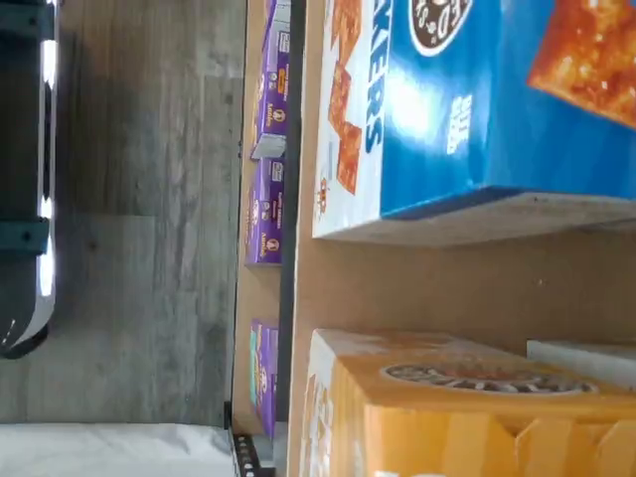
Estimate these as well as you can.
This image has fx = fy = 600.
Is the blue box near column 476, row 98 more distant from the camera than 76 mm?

Yes

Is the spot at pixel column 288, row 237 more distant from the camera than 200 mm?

Yes

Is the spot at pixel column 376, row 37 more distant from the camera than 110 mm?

Yes

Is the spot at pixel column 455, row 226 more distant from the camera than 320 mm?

No

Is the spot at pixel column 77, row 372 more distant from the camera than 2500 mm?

No

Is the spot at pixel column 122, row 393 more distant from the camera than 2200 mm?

No

